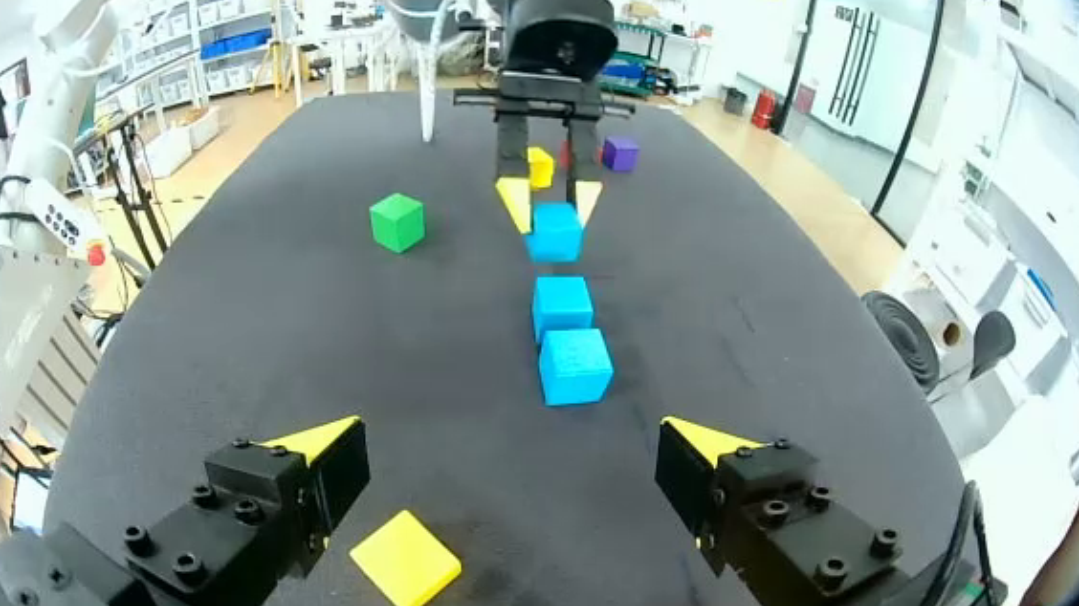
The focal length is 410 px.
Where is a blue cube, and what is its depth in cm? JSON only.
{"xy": [576, 367], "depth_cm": 19.4}
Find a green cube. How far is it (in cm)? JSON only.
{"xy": [396, 218], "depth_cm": 27.6}
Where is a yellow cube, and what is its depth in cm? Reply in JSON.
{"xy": [406, 562], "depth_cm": 11.5}
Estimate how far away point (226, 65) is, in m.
3.143
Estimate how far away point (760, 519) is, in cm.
5.3
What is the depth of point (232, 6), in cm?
264.5
